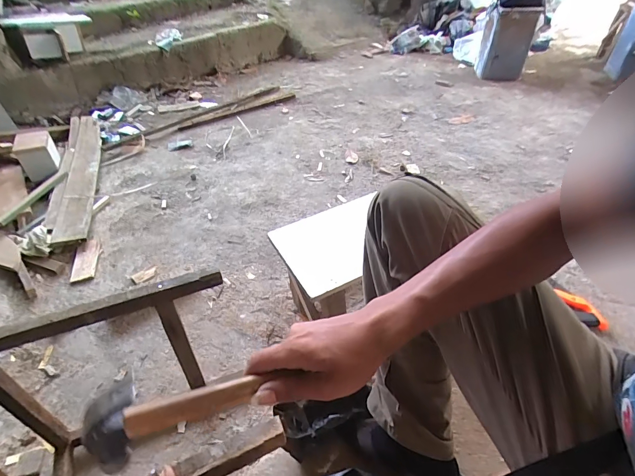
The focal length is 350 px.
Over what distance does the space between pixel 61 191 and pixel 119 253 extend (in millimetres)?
428

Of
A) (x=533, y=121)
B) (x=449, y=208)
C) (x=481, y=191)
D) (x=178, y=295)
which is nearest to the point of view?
(x=449, y=208)

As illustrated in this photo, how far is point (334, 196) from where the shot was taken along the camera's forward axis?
1.298 metres

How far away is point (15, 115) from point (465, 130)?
2.182 metres

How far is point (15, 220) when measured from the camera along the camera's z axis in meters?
1.155

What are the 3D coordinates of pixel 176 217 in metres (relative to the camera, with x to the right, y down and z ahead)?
(-0.495, -0.072, 1.228)

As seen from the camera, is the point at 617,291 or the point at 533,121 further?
the point at 533,121

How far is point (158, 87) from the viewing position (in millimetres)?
1976

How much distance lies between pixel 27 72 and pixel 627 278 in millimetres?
2471

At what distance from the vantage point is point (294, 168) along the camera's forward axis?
4.663 feet

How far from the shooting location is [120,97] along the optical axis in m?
1.862

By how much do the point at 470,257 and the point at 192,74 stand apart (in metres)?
2.111

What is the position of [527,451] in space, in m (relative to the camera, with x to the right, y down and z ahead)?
(0.217, 0.221, 0.361)

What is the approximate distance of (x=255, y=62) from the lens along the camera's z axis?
2.140 m

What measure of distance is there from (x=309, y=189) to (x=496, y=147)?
87.0cm

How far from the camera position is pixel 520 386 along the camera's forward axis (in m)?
0.368

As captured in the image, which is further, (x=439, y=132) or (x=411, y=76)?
(x=411, y=76)

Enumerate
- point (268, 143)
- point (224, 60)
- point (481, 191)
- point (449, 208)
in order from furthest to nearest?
point (224, 60), point (268, 143), point (481, 191), point (449, 208)

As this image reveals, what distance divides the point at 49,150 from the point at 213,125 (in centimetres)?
66.6

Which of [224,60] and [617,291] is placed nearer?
[617,291]

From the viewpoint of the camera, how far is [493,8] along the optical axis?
226.0 centimetres

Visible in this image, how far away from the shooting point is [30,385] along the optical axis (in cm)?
78.7

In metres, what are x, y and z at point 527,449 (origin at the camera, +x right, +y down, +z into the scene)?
(0.217, 0.218, 0.360)
